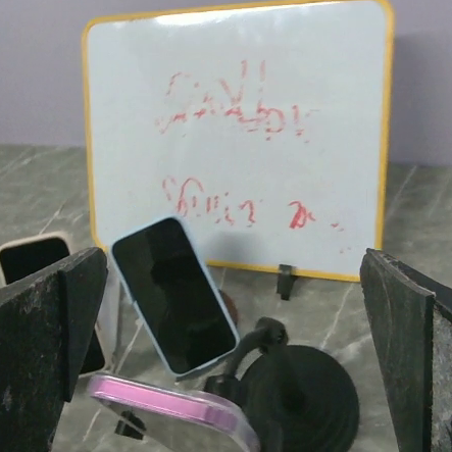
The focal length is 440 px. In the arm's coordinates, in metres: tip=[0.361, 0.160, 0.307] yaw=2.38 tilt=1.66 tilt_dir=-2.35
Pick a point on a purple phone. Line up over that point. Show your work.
Purple phone: at (189, 420)
Where the gripper would land: below the picture
Offset right in the picture ≈ -0.033 m
Offset up in the picture ≈ -0.025 m, ignoring height (the point only appears above the landing spot because of the viewpoint)
Picture right, in the arm's axes = (cos(yaw), sin(yaw)) = (cos(2.38), sin(2.38)) = (-0.724, 0.690)
Picture up, in the arm's axes = (-sin(yaw), cos(yaw)) = (-0.690, -0.724)
Move = offset right · picture right + offset up · picture up = -0.033 · (-0.724, 0.690) + (-0.025) · (-0.690, -0.724) = (0.041, -0.005) m
Goal = tip + move = (0.361, 0.160) + (0.041, -0.005) = (0.402, 0.155) m
Distance to move = √(0.041² + (-0.005)²) = 0.041 m
Lined up already (within 0.02 m)? 0.041 ≥ 0.02, so no
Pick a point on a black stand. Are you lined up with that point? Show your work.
Black stand: at (294, 393)
Where the gripper would land: below the picture
Offset right in the picture ≈ -0.005 m
Offset up in the picture ≈ 0.068 m
Picture right, in the arm's axes = (cos(yaw), sin(yaw)) = (cos(2.38), sin(2.38)) = (-0.724, 0.690)
Picture up, in the arm's axes = (-sin(yaw), cos(yaw)) = (-0.690, -0.724)
Move = offset right · picture right + offset up · picture up = -0.005 · (-0.724, 0.690) + 0.068 · (-0.690, -0.724) = (-0.043, -0.053) m
Goal = tip + move = (0.361, 0.160) + (-0.043, -0.053) = (0.318, 0.107) m
Distance to move = √((-0.043)² + (-0.053)²) = 0.068 m
Lined up (within 0.02 m)? 0.068 ≥ 0.02, so no
